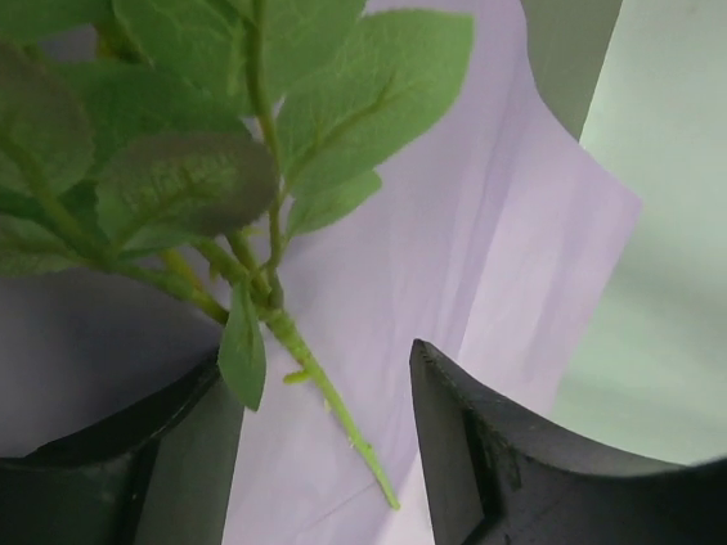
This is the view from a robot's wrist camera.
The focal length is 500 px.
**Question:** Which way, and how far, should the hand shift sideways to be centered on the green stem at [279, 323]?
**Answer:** left: 1.4 cm

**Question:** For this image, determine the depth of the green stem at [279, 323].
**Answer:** ~16.0 cm

